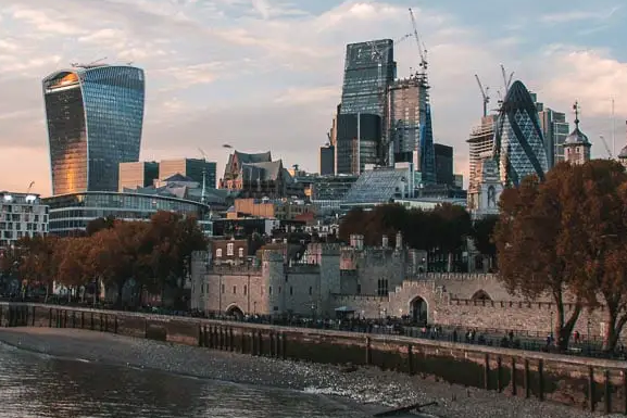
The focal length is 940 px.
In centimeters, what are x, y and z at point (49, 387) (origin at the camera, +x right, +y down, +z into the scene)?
(-1734, 1170, 6164)

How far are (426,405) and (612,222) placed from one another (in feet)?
51.7

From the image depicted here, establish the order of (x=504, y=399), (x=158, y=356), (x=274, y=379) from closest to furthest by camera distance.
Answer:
(x=504, y=399) < (x=274, y=379) < (x=158, y=356)

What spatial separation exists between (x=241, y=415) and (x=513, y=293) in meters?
24.6

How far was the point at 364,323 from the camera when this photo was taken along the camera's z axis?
79323 millimetres

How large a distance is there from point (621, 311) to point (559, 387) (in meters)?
14.4

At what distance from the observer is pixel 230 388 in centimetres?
6229

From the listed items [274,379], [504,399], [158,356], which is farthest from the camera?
[158,356]

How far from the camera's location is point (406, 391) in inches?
2307

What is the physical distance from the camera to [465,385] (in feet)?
193

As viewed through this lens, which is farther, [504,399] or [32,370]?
[32,370]

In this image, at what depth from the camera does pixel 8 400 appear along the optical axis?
55.4m

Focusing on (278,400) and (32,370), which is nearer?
(278,400)

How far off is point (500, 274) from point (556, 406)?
19.7 metres

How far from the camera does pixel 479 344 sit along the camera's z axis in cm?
5984

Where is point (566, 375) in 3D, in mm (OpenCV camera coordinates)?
(13758, 9041, 52647)

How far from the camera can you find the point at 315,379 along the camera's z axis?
6466 cm

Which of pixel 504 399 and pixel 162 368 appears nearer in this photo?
pixel 504 399

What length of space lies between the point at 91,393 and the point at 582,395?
29.2 meters

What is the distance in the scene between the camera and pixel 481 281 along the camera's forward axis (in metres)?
80.2

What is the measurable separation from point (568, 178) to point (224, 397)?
25.4m

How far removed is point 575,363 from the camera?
5204cm

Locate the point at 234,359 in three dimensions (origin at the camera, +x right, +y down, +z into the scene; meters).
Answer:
(-6.31, 11.95, 75.06)
